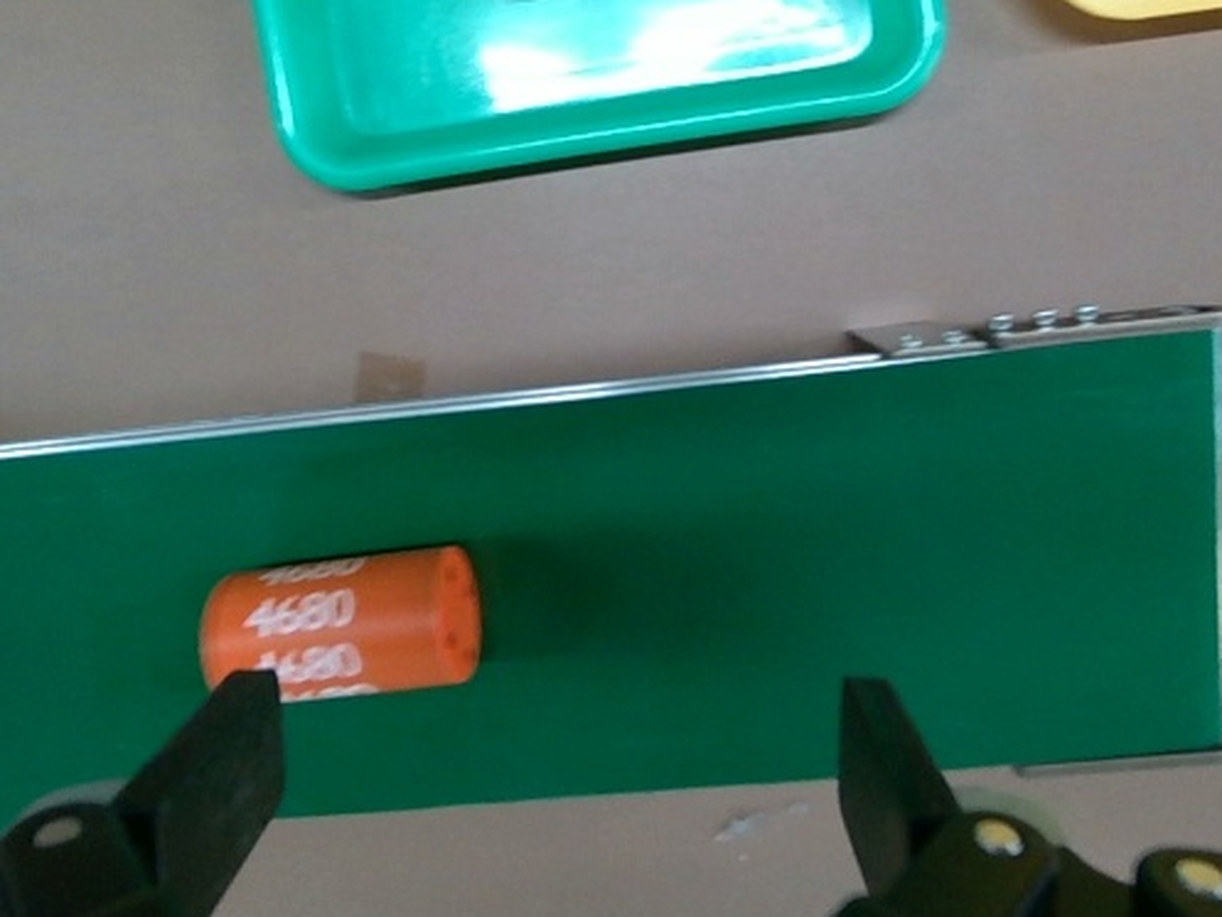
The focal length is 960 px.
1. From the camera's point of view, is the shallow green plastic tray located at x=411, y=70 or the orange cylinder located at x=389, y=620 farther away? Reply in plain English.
In terms of distance to the camera, between the orange cylinder located at x=389, y=620 and the shallow green plastic tray located at x=411, y=70 the larger belongs to the shallow green plastic tray.
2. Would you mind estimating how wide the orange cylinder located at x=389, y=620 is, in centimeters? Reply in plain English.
The width of the orange cylinder located at x=389, y=620 is 4.3 cm.
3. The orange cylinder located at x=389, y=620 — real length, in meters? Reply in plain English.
Along its longest axis, the orange cylinder located at x=389, y=620 measures 0.092 m.
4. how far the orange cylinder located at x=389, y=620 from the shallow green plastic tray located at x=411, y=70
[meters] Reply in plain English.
The vector from the orange cylinder located at x=389, y=620 to the shallow green plastic tray located at x=411, y=70 has a length of 0.213 m.
